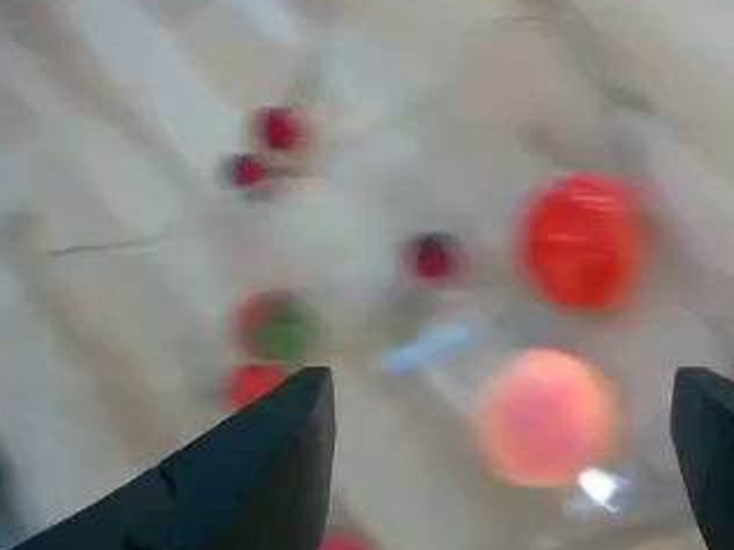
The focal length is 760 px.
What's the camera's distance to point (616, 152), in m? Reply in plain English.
The camera sees point (616, 152) at a depth of 0.334 meters.
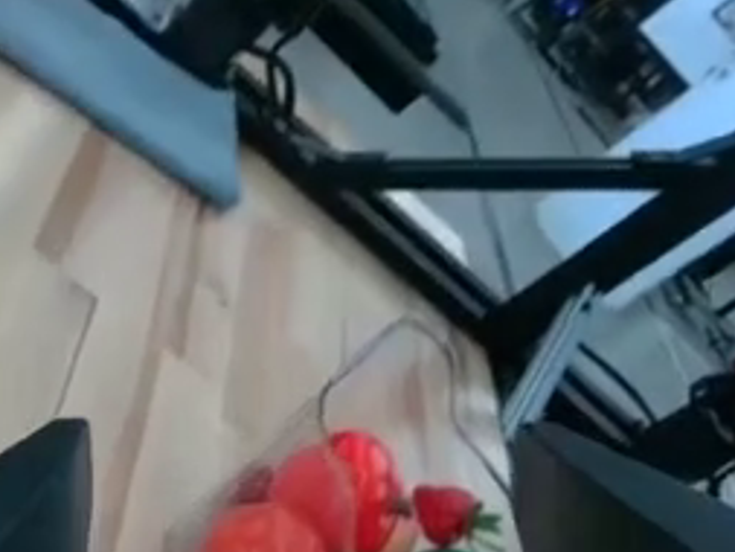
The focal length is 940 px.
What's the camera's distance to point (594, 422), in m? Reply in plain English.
The camera sees point (594, 422) at a depth of 0.920 meters.
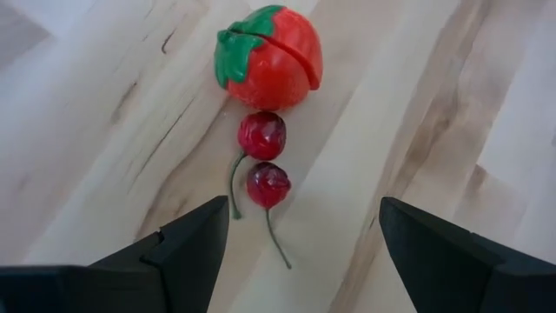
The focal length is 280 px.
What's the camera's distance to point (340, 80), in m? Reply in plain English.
The camera sees point (340, 80) at a depth of 0.156 meters.
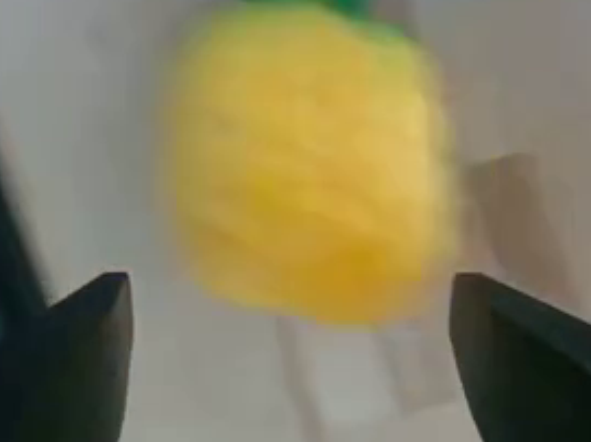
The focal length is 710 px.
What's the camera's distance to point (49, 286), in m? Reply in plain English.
The camera sees point (49, 286) at a depth of 0.162 meters.
